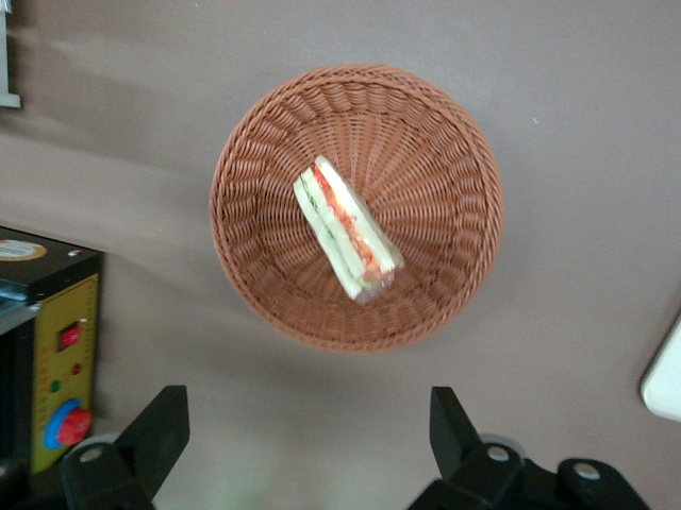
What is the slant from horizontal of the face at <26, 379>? approximately 85°
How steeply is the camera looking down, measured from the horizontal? approximately 73°
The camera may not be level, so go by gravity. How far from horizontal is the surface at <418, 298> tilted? approximately 53°
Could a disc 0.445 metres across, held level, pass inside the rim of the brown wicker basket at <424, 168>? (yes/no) no
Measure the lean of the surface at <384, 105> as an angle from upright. approximately 30°
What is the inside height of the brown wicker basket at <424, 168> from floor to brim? approximately 0.042 metres
